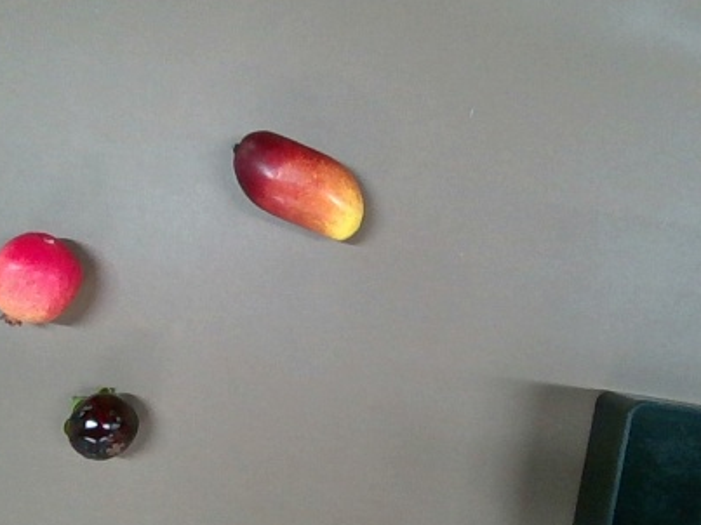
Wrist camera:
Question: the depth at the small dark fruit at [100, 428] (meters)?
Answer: About 0.587 meters.

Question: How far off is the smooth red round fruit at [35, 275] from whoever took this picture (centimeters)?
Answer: About 56.7 centimeters.

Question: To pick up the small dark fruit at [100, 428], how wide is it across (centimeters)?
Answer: About 6.1 centimeters.

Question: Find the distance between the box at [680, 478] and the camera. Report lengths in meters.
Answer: About 0.583 meters.

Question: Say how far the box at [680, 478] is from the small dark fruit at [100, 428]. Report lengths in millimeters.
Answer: About 508 millimeters.

